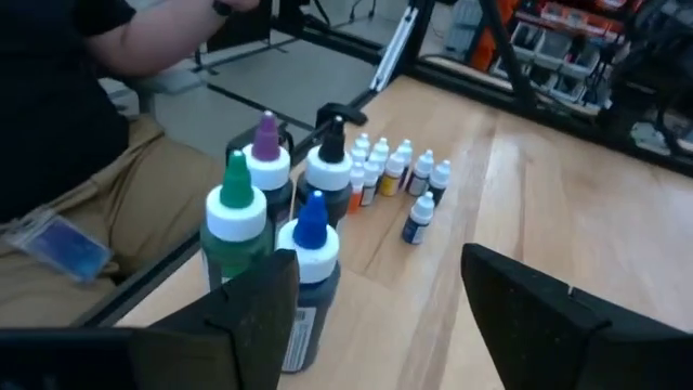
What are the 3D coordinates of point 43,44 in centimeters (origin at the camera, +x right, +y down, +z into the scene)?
(-39.8, -19.8, 45.6)

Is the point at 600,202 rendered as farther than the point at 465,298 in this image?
Yes

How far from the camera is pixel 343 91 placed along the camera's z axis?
253.9cm

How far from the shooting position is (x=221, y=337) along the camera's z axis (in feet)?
0.181

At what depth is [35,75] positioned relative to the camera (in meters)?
0.454

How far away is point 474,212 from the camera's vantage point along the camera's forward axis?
35.5 cm

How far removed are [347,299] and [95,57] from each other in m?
0.654

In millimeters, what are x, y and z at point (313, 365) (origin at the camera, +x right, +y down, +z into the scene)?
(-20, 100, 207)

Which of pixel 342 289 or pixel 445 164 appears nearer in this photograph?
pixel 342 289

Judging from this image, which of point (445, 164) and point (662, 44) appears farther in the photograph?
point (662, 44)

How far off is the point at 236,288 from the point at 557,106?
26.15 inches

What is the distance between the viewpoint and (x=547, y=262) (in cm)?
31.9

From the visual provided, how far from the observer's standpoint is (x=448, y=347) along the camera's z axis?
23.3 cm

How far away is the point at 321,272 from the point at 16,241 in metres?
0.515

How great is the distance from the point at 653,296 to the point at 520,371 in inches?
13.27

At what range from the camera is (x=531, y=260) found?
317 millimetres

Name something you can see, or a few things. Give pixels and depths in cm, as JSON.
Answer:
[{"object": "seated person", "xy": [76, 130], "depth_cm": 50.4}, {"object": "big bottles", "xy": [276, 211], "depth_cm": 20.1}]

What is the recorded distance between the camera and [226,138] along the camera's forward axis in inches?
70.91
